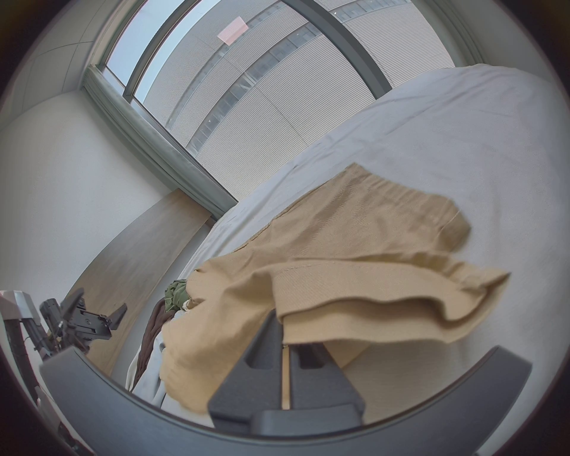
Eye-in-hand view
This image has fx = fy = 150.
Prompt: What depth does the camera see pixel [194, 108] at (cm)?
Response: Around 93.9 centimeters.

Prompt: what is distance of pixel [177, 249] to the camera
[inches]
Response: Around 36.1 inches.

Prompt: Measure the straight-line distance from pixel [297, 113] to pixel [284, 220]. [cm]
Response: Around 100.5 centimeters.

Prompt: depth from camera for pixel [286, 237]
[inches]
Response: Around 9.4 inches.

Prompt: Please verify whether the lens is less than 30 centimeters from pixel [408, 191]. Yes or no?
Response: Yes.

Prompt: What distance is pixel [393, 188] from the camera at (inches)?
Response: Around 6.2 inches.

